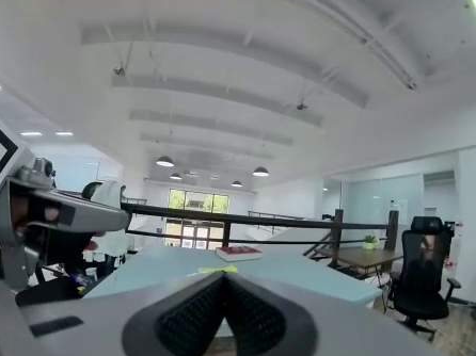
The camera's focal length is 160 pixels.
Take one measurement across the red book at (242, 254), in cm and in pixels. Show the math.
Physical span ≈ 30.0 cm
Endpoints: (217, 254), (262, 254)
Apparent span = 262 - 217 = 45 px
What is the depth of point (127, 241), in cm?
93.3
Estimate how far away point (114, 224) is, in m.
0.17
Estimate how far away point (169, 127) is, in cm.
477.3
